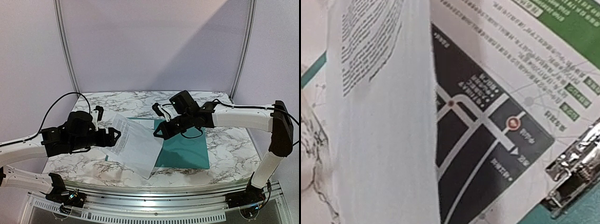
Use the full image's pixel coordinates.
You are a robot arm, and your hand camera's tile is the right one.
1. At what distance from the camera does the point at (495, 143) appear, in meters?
0.228 meters.
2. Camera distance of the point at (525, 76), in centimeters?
23.2 centimeters.
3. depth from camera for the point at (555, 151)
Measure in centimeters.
21.4 centimeters.
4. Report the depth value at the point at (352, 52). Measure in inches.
10.9 inches.
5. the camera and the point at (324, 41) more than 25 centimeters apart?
Yes.
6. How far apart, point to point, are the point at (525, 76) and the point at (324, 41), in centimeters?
19.1 centimeters.
